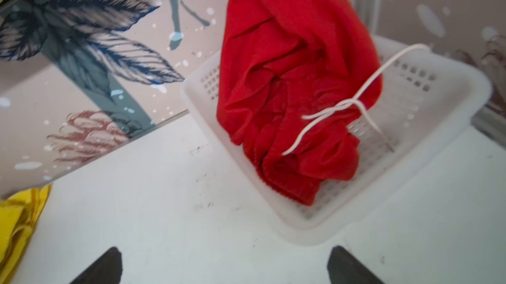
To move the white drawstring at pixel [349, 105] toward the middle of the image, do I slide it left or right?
left

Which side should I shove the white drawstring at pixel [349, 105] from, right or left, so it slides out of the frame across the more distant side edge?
right

